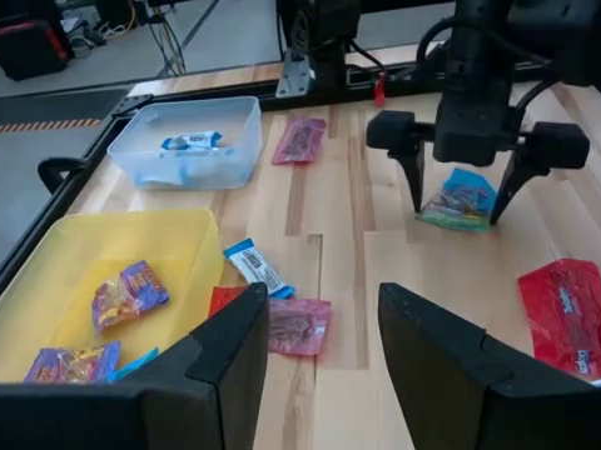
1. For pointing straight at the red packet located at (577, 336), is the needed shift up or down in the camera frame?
Head down to aim at the red packet located at (577, 336).
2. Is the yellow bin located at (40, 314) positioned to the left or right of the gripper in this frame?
Looks like left.
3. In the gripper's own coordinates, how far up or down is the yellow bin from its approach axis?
Go 16.6 centimetres down.
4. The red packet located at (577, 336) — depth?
It's about 30.5 centimetres away.
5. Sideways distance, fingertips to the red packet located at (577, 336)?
About 20.9 centimetres to the right.
